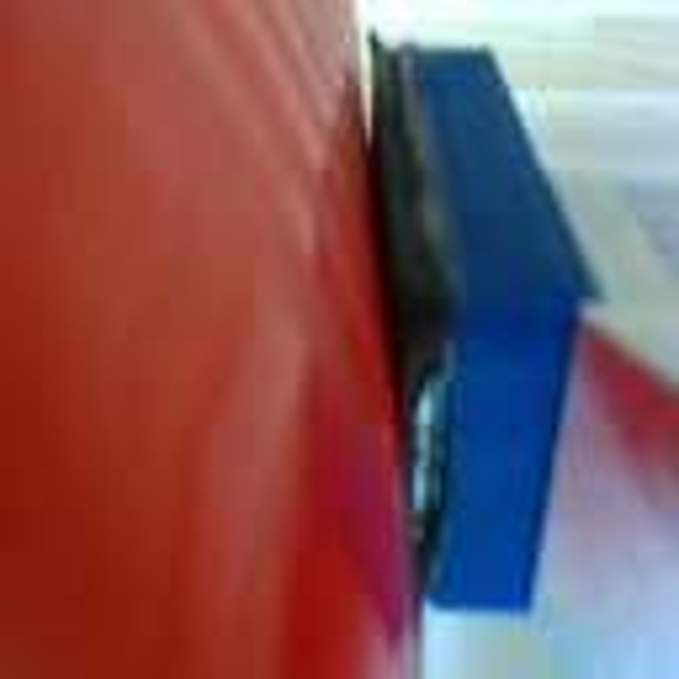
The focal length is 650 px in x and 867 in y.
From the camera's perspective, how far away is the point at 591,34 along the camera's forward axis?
0.32m

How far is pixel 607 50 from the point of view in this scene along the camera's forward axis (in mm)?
324

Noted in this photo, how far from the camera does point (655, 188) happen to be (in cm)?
36.0

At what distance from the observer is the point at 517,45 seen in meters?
0.33

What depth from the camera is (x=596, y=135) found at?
0.35 meters

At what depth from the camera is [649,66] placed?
32.6cm

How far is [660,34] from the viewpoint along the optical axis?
1.049ft
